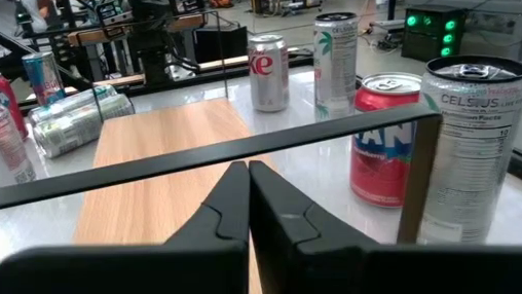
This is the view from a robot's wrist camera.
The left-right offset of the red can @ column 385, row 97 with respect to the end effector is 15.9 centimeters to the right.
For alignment with the silver can @ column 335, row 25, the direction of travel is right.
To be level with the silver can @ column 335, row 25, the gripper must still advance 35.9 centimeters.
